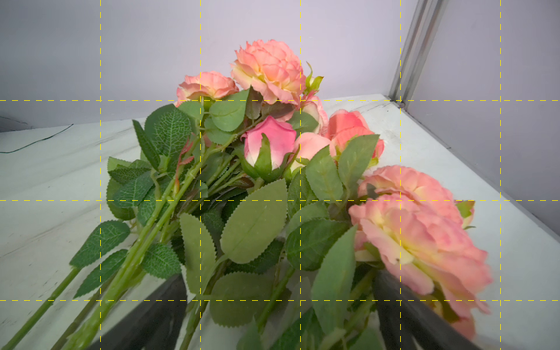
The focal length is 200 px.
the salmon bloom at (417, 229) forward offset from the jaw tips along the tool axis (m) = 0.015
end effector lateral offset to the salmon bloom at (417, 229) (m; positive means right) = +0.071
